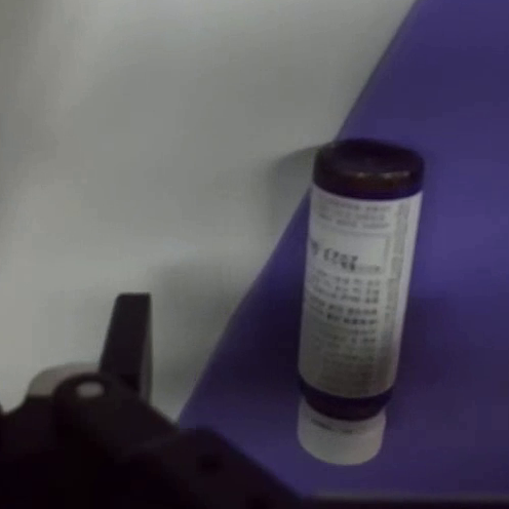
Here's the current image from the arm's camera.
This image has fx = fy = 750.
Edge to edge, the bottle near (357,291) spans 2.4 cm.
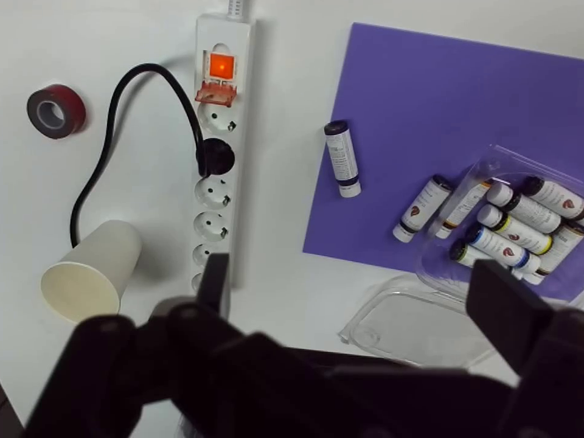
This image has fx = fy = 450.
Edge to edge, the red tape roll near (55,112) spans 5.7 cm.
